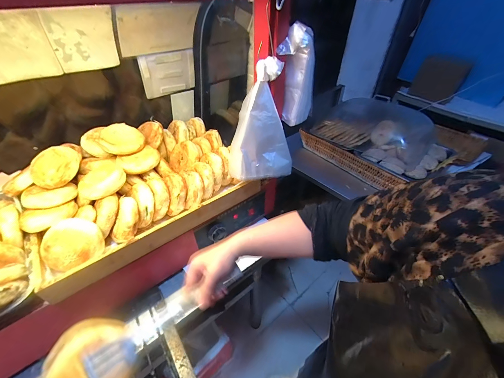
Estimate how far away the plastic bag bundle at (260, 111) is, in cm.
52.8
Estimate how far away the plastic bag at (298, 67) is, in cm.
50.0
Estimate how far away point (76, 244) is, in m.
0.442
